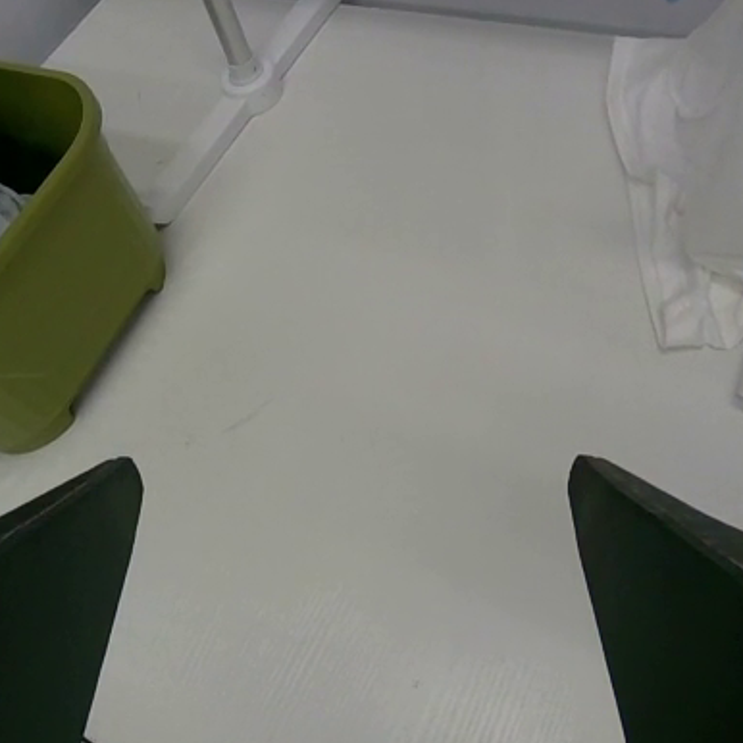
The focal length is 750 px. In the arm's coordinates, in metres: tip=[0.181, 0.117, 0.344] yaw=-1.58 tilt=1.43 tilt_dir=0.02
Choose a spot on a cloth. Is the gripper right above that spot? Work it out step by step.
Cloth: at (717, 108)
Going straight down, the gripper lands at: (488, 714)
Gap right in the image ≈ 0.166 m
Gap up in the image ≈ 0.286 m
Image right, in the arm's axes = (cos(yaw), sin(yaw)) = (cos(-1.58), sin(-1.58)) = (-0.009, -1.000)
Image up, in the arm's axes = (-sin(yaw), cos(yaw)) = (1.000, -0.009)
Move = gap right · image right + gap up · image up = 0.166 · (-0.009, -1.000) + 0.286 · (1.000, -0.009) = (0.285, -0.169) m
Target = tip + move = (0.181, 0.117) + (0.285, -0.169) = (0.466, -0.052) m
Distance to move = √(0.285² + (-0.169)²) = 0.331 m
Lined up (within 0.02 m)? 0.331 ≥ 0.02, so no
